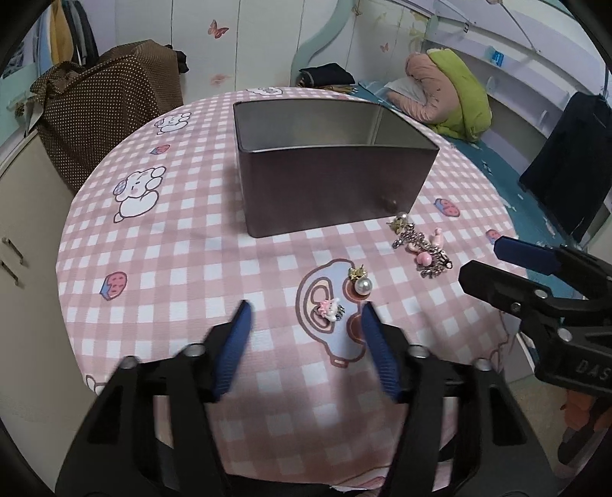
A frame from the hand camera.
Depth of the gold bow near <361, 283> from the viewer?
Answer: 14.0 cm
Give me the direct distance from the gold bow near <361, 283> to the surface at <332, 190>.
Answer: 6.2 cm
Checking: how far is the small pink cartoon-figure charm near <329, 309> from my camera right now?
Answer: 13.5 cm
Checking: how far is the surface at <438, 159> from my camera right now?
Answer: 27.9 cm
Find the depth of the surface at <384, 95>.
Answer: 132.7 cm
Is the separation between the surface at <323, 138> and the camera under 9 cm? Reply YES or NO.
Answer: NO
